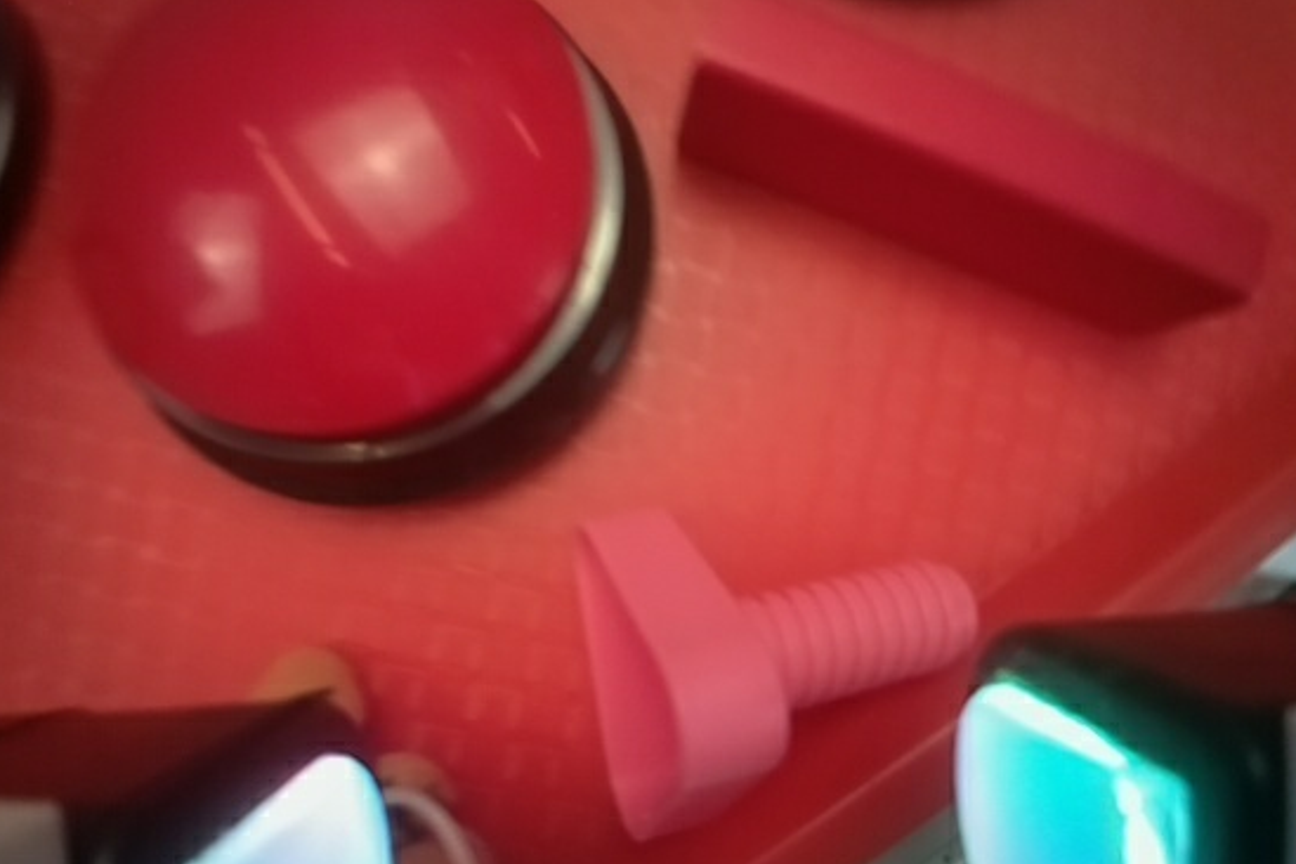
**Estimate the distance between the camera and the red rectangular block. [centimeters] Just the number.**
10.7

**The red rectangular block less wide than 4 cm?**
Yes.

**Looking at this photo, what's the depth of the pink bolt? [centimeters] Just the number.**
8.5

